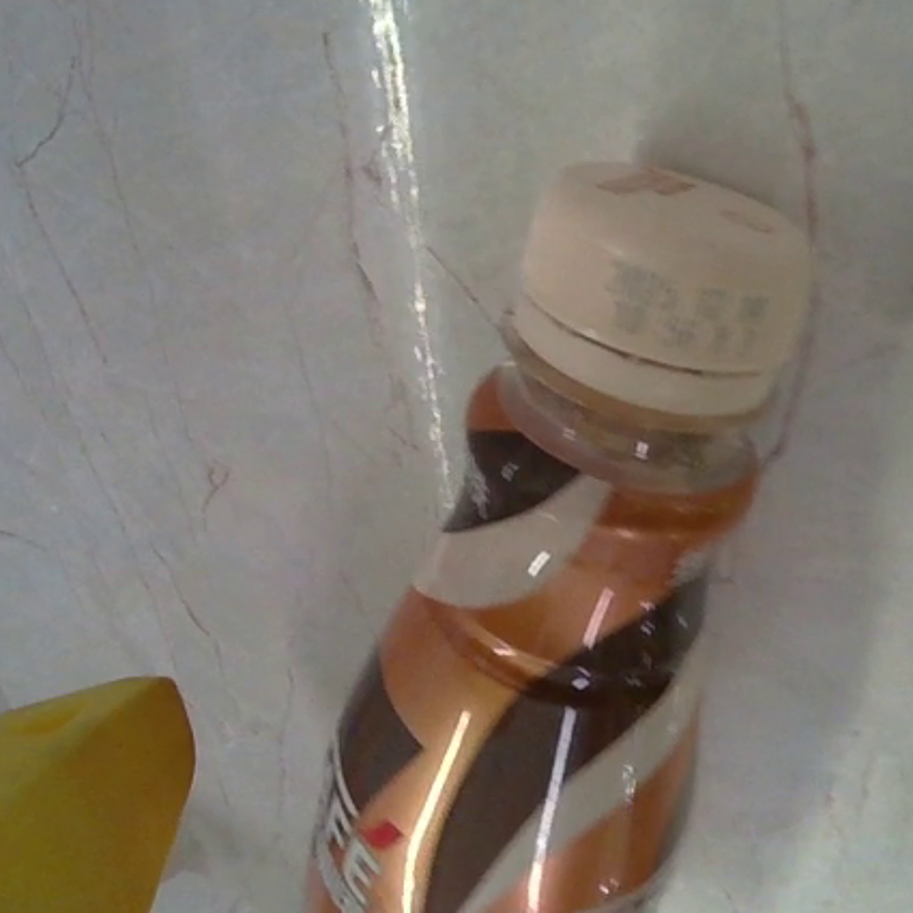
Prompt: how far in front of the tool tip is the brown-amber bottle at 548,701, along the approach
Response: About 0.6cm

